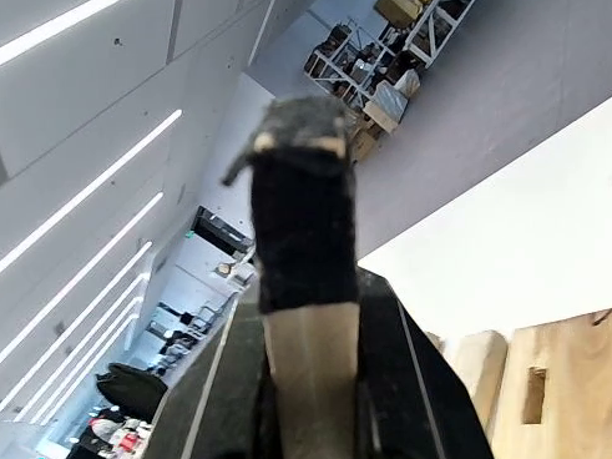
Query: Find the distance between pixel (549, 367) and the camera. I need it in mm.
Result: About 215 mm.
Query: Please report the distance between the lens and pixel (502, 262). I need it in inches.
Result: 14.0 in from the camera.
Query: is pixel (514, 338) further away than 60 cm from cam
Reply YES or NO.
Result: NO
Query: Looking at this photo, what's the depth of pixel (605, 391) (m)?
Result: Depth: 0.182 m.
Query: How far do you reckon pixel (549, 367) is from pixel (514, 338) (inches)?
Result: Close to 1.4 in.
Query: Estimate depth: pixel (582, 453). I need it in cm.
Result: Close to 17.1 cm.
